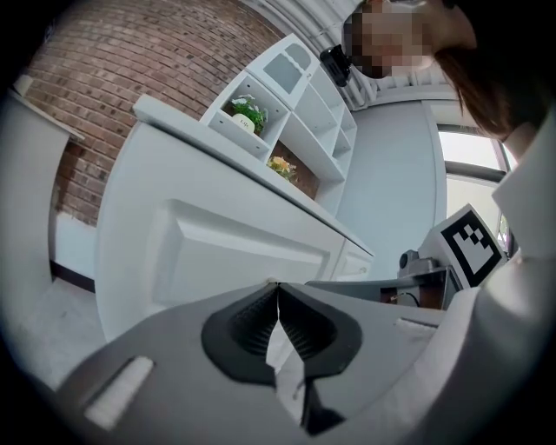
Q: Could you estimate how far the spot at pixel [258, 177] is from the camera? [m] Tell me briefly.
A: The z-distance from the camera to the spot at pixel [258, 177] is 0.131 m.
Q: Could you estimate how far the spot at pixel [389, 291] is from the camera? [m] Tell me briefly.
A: The z-distance from the camera to the spot at pixel [389, 291] is 0.072 m.
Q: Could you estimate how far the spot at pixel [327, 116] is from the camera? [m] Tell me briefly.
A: The z-distance from the camera to the spot at pixel [327, 116] is 0.776 m.
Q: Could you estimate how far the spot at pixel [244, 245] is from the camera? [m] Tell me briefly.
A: The z-distance from the camera to the spot at pixel [244, 245] is 0.144 m.
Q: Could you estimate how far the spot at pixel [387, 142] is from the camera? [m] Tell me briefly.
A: The z-distance from the camera to the spot at pixel [387, 142] is 1.044 m.
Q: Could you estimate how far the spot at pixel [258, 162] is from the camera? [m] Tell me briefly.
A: The z-distance from the camera to the spot at pixel [258, 162] is 0.127 m.
